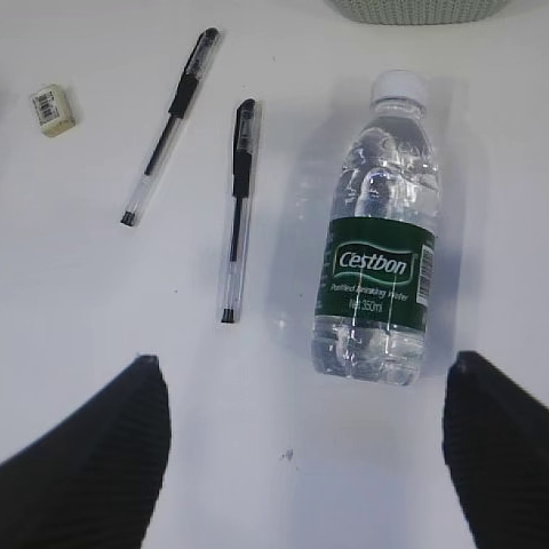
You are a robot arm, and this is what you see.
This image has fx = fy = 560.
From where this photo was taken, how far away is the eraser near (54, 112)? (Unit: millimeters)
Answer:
Somewhere near 398 millimeters.
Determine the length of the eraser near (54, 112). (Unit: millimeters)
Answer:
Looks like 35 millimeters.
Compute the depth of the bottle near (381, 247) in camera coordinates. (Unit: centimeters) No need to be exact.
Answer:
It's about 29 centimeters away.
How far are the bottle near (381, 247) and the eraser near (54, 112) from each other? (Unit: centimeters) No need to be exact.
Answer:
approx 26 centimeters
